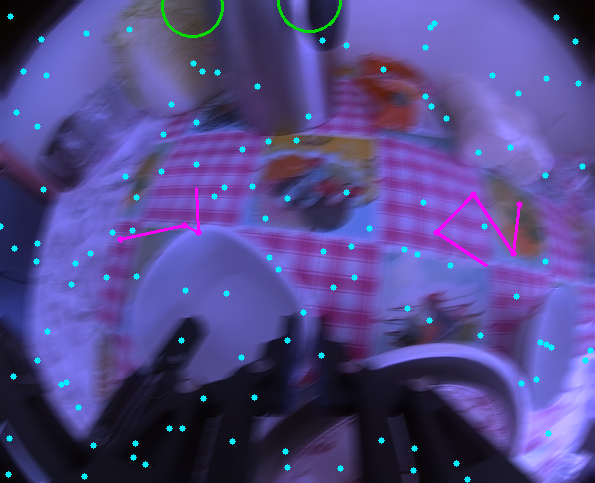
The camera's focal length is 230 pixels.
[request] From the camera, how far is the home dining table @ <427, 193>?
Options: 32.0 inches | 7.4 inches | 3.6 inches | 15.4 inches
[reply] 7.4 inches
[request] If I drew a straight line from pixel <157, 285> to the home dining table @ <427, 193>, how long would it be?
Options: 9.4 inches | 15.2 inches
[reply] 9.4 inches
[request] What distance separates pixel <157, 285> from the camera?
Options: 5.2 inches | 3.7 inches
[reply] 5.2 inches
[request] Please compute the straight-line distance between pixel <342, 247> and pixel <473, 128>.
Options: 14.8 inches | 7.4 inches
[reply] 7.4 inches
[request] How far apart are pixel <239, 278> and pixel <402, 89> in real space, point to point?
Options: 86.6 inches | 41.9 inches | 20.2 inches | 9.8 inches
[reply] 9.8 inches
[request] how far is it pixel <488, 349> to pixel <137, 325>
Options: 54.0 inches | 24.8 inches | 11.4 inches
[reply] 11.4 inches
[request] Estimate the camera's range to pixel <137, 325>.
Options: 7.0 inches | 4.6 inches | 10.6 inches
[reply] 4.6 inches
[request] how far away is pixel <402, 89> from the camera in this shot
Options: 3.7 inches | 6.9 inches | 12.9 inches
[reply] 6.9 inches
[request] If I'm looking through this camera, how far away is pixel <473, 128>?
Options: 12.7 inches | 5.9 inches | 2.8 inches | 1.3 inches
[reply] 5.9 inches
